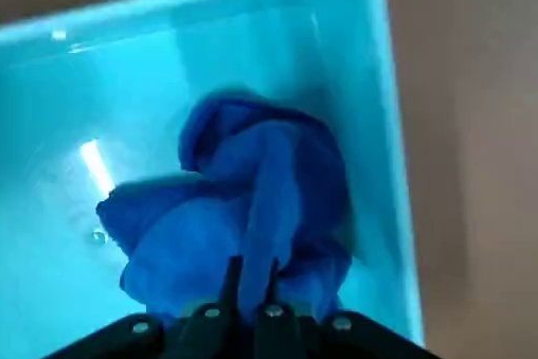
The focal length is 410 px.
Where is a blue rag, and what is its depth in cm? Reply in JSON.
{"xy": [264, 200], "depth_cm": 15.6}
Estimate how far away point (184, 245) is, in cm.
17.4
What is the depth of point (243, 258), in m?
0.147
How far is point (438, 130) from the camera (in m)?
0.238
